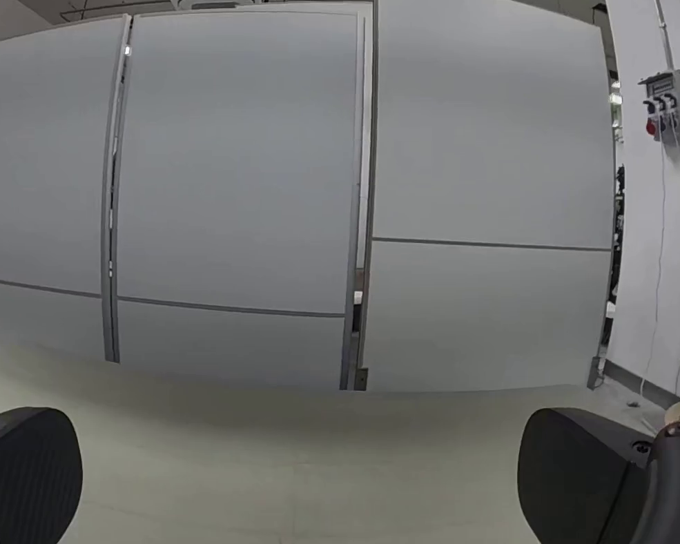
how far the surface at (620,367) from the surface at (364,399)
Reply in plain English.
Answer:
Estimated: 2.09 m.
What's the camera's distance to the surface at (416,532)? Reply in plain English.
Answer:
Maybe 0.58 m.
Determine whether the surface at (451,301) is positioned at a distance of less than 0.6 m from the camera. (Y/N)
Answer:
N
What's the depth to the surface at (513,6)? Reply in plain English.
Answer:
1.39 m or so.
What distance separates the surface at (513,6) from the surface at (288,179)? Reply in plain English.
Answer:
Close to 1.29 m.
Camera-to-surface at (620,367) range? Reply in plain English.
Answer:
I'd say 2.15 m.
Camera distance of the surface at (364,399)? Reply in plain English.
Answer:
Roughly 1.10 m from the viewpoint.
